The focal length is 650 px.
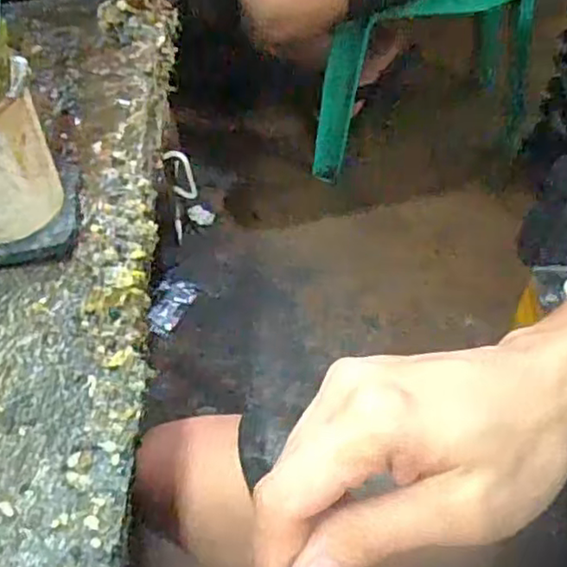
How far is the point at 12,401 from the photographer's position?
0.398m

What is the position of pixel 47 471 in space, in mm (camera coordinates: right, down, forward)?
(-137, 109, 370)

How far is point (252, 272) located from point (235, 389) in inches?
9.81

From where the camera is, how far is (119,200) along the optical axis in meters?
0.489

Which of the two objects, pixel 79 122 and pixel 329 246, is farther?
pixel 329 246

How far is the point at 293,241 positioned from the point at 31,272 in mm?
894

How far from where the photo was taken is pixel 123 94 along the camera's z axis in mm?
558

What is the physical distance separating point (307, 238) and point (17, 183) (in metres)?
0.933

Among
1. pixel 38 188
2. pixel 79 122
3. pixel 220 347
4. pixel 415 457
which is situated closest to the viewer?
pixel 415 457

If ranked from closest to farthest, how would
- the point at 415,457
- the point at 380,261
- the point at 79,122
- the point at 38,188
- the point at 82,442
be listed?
the point at 415,457, the point at 82,442, the point at 38,188, the point at 79,122, the point at 380,261

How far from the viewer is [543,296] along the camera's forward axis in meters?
0.979

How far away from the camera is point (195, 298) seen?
3.946 feet

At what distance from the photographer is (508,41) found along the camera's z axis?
4.458 ft

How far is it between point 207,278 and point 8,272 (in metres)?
0.780

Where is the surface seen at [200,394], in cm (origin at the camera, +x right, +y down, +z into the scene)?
(-14.0, 18.9, 109.6)

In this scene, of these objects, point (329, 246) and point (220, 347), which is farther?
point (329, 246)

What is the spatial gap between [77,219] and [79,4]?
318 mm

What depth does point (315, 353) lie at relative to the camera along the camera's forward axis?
46.21 inches

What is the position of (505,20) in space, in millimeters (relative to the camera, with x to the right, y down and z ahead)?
(430, -511, 1297)

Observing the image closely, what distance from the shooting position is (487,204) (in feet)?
4.439

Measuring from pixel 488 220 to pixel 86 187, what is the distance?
40.31 inches

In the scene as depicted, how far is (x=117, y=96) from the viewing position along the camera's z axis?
0.557 meters

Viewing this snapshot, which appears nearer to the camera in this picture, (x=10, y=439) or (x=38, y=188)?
(x=10, y=439)
